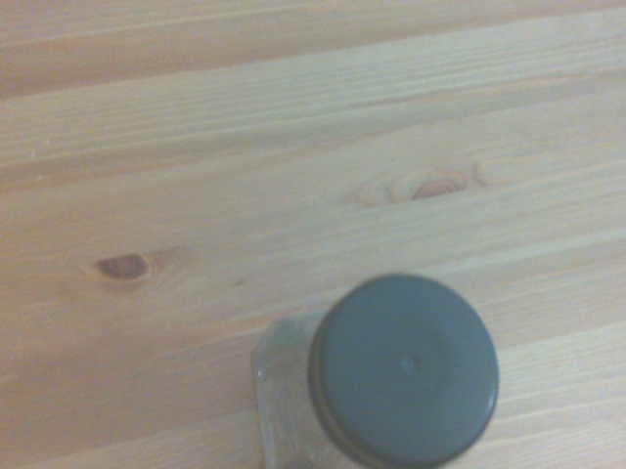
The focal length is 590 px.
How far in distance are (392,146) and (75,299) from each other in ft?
0.64

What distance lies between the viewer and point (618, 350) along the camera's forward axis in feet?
1.07

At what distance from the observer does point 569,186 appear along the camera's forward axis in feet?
1.16

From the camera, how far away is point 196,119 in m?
0.34

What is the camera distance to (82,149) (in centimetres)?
33.3

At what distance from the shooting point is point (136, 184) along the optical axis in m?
0.33

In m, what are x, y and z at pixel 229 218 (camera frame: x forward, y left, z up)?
(0.329, 0.045, 0.013)

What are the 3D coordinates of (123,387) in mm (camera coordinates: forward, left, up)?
(297, 93, -73)

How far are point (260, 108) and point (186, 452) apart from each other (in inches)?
7.65

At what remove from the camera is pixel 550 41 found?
384 mm

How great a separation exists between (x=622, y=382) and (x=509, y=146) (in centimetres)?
14.7

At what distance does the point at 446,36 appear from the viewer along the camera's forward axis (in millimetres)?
378

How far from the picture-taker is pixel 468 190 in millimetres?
347

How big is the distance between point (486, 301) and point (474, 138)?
10.0 cm
